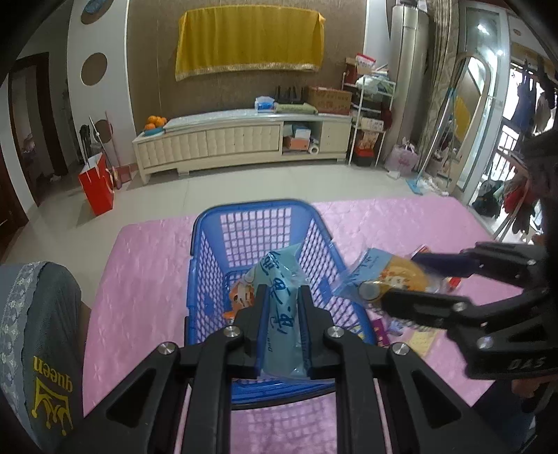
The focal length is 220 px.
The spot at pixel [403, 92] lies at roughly 132 cm from the camera.
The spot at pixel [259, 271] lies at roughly 13 cm from the camera.
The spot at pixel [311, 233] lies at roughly 32 cm from the camera.
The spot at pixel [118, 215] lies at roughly 115 cm from the camera.
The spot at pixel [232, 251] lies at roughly 36 cm from the camera.
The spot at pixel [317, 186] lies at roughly 146 cm from the camera.
